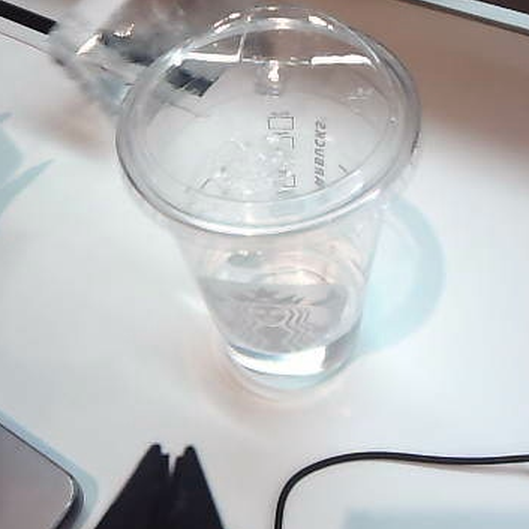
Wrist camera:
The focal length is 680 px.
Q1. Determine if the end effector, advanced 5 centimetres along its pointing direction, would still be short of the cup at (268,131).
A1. yes

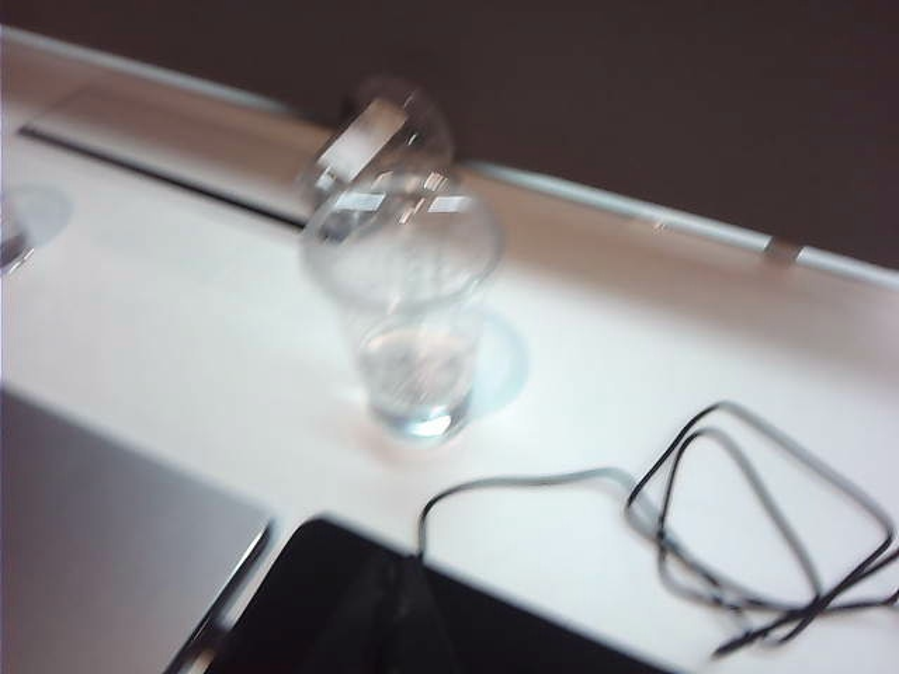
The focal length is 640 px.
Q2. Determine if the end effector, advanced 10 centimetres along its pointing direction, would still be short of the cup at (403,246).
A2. yes

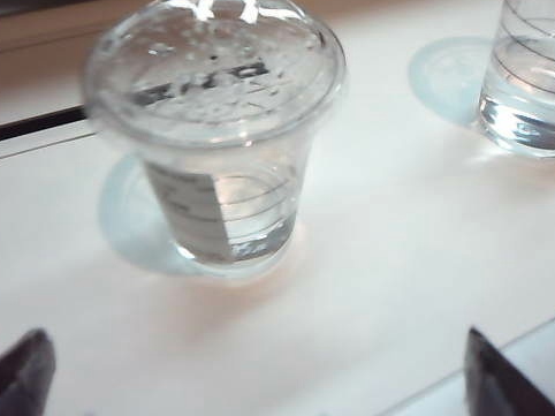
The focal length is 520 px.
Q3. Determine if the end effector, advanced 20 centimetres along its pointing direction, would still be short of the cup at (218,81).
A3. no

